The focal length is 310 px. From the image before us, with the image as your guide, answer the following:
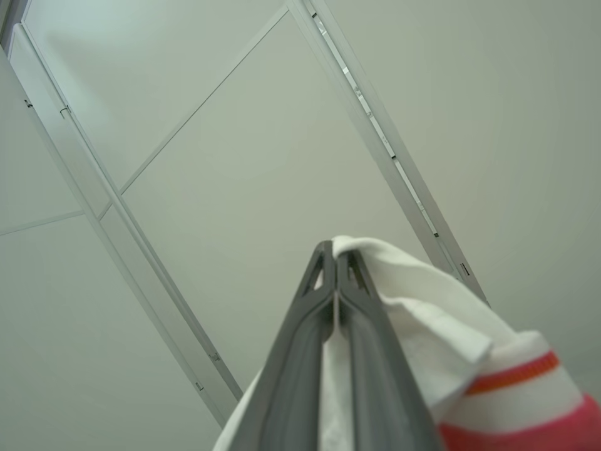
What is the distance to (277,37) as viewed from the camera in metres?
0.645

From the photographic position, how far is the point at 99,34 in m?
0.867

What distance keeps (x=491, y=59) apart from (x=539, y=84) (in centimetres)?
8.3

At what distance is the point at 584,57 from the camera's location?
0.391 meters

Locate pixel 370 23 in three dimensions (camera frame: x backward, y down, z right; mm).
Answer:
(-557, -378, 131)

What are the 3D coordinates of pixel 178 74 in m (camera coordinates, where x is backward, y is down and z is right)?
(-0.775, -0.373, -0.300)

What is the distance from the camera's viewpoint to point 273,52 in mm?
657

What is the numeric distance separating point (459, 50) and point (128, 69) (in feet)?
2.706

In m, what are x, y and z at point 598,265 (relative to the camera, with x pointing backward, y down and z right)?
(-0.439, 0.063, 0.472)

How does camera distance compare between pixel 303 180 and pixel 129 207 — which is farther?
pixel 129 207

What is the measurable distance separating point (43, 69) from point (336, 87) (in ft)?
3.341

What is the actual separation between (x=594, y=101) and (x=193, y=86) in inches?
31.21

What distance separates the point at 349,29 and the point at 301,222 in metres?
0.408

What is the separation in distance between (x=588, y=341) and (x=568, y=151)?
324 mm

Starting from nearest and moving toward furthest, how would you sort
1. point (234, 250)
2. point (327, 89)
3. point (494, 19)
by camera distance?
1. point (494, 19)
2. point (327, 89)
3. point (234, 250)

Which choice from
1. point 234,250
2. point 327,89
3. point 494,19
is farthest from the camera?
point 234,250

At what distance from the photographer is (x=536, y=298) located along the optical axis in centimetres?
50.2

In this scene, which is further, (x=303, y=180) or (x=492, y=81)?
(x=303, y=180)

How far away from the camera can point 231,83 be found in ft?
2.363

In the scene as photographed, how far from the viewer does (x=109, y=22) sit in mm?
837

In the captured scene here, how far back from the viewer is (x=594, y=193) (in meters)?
0.422

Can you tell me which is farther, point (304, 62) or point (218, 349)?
point (218, 349)

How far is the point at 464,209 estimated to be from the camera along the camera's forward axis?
1.767 feet
